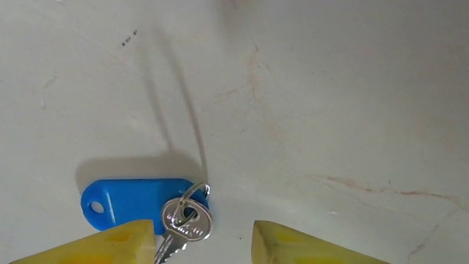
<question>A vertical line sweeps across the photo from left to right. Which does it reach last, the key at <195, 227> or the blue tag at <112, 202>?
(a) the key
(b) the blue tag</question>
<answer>a</answer>
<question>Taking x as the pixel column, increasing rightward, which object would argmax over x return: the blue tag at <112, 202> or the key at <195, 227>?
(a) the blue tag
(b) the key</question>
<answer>b</answer>
